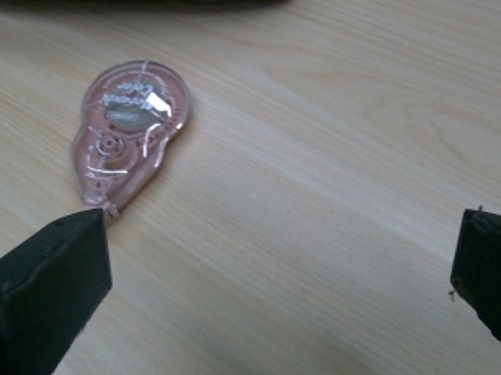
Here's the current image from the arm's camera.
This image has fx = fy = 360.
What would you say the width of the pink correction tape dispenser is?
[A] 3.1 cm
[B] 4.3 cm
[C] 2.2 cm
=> B
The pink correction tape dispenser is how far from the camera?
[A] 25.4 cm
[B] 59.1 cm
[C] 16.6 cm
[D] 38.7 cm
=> C
